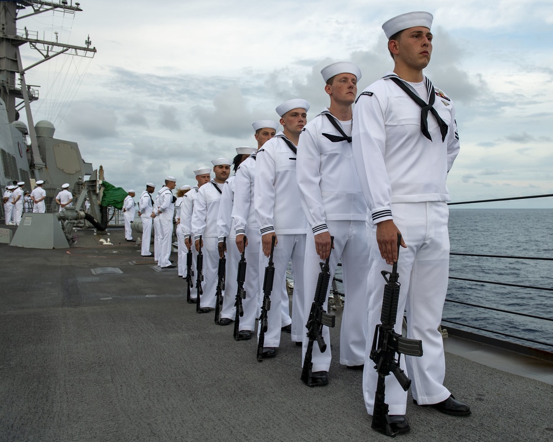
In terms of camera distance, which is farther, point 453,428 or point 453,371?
point 453,371

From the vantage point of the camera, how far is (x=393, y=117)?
285 centimetres

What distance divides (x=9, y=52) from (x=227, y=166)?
29695mm

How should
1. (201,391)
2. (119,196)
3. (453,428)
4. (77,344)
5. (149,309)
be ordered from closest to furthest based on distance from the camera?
(453,428)
(201,391)
(77,344)
(149,309)
(119,196)

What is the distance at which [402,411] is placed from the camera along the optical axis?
8.93 ft

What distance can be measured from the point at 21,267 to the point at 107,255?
3.68 metres

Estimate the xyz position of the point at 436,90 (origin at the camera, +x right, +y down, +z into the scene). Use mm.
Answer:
(959, -780, 3037)

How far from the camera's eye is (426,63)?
285 cm

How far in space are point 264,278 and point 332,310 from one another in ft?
5.78

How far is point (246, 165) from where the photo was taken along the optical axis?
5297 millimetres

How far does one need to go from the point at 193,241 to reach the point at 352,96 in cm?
456

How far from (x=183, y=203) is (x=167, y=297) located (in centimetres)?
200

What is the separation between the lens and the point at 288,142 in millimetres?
4527

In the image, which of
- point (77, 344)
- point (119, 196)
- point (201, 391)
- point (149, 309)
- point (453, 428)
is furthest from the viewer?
point (119, 196)

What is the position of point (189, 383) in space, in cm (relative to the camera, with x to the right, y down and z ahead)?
(-58, 110, 342)

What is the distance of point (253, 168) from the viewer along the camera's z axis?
528 centimetres

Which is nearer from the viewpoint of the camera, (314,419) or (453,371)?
(314,419)

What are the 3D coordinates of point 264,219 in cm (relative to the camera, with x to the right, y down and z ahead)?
(-11, -2, 433)

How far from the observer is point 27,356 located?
13.5 ft

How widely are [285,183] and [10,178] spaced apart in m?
25.1

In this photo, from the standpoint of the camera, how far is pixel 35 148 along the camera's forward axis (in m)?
30.7

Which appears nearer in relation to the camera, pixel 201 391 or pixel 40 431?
pixel 40 431

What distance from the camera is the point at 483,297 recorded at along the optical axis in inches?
866
